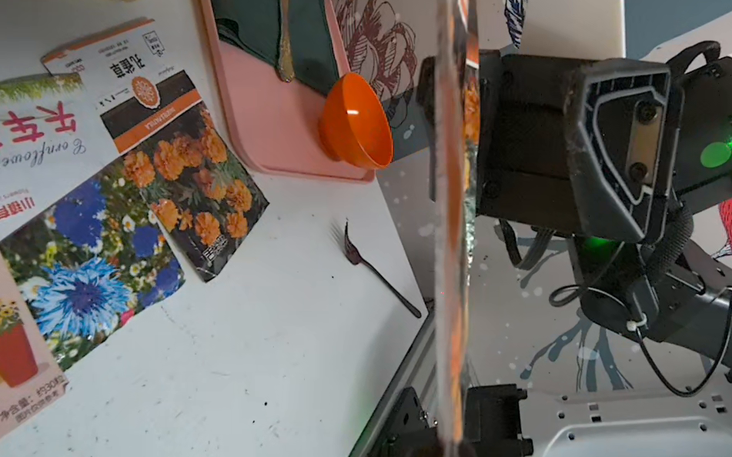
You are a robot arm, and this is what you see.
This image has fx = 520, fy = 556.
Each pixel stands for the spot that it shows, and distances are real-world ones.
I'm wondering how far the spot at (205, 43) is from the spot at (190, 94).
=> roughly 0.066 meters
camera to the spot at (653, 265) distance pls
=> roughly 0.275 meters
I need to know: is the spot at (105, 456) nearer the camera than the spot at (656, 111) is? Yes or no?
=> no
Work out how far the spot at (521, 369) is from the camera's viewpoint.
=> roughly 0.822 meters
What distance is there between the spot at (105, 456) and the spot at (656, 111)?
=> roughly 0.322 meters
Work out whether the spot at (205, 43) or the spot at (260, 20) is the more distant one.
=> the spot at (260, 20)
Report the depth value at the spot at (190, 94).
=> roughly 0.451 meters
